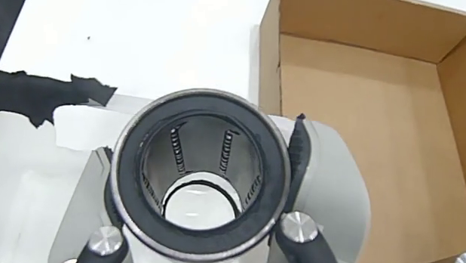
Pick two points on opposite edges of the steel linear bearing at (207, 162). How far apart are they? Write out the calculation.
True span ≈ 5.2 cm
Endpoints: (155, 251), (244, 100)
Span in the image = √((244 - 155)² + (251 - 100)²) = 175 px
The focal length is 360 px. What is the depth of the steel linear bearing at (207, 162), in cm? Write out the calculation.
Depth = focal length × true span / span in the image = 360 × 5.2 / 175 = 10.7 cm
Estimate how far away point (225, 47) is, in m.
0.36
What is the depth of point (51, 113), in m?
0.21
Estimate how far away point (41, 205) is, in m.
0.26
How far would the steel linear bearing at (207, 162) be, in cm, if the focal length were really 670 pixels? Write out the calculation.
Depth = focal length × true span / span in the image = 670 × 5.2 / 175 = 19.9 cm
